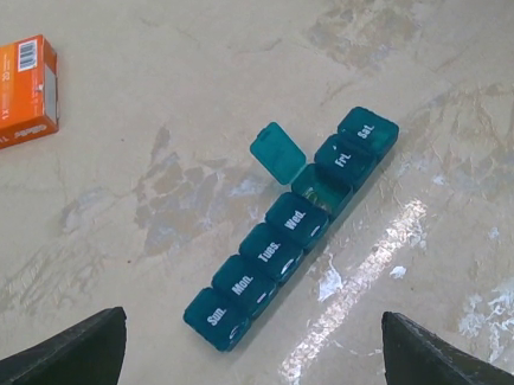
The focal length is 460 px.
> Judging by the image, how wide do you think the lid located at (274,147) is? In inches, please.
Looks like 1.0 in.
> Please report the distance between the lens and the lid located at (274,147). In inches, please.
The depth is 12.6 in.
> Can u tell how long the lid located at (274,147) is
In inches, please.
I make the lid located at (274,147) about 1.6 in.
